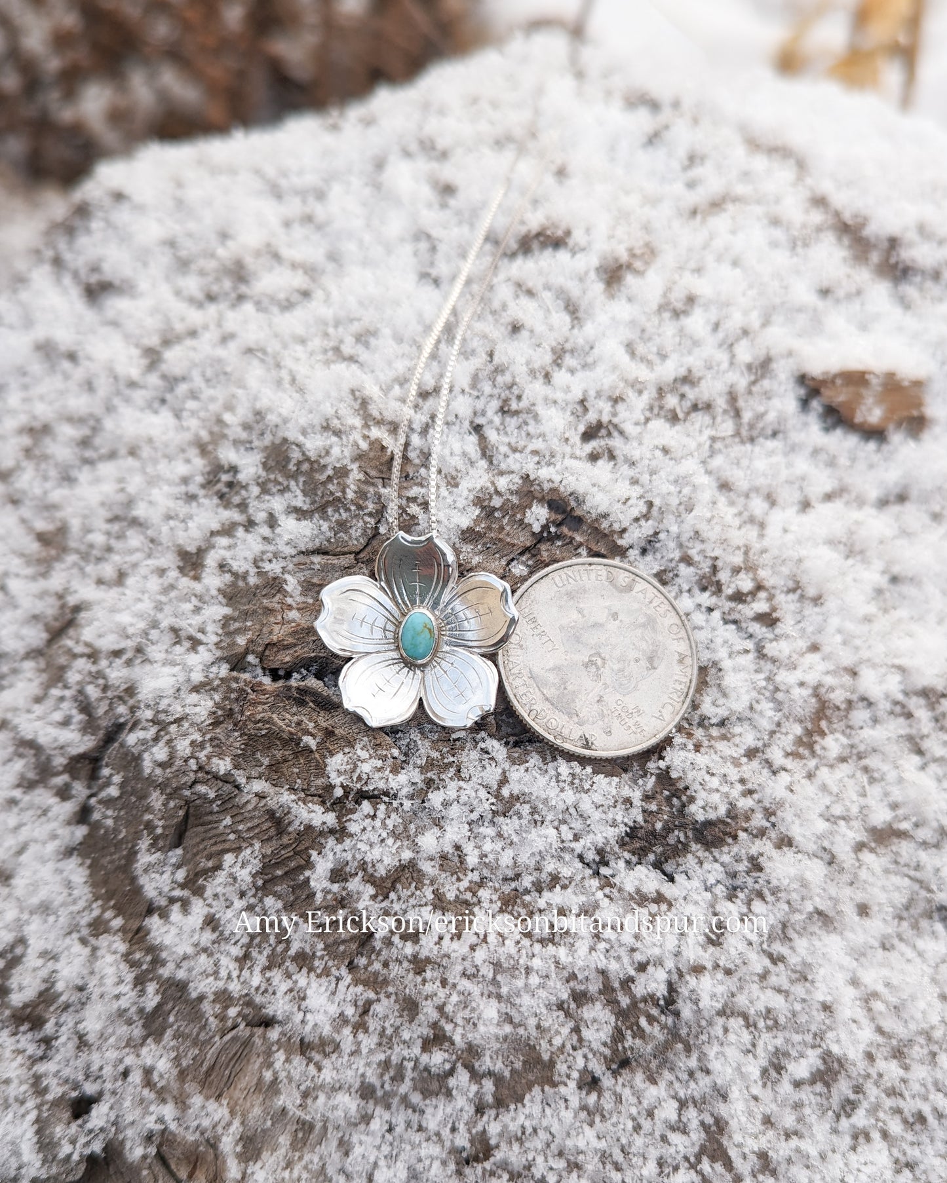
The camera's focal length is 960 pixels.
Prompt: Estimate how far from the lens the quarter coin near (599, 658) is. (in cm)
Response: 11.5 cm

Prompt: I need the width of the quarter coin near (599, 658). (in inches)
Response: 1.0 in

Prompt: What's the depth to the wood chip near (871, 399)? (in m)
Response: 0.128 m

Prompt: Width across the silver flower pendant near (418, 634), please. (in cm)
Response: 2.3 cm

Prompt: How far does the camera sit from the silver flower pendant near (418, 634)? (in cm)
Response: 11.6 cm

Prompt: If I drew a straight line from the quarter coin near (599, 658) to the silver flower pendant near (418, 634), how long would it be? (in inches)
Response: 0.9 in

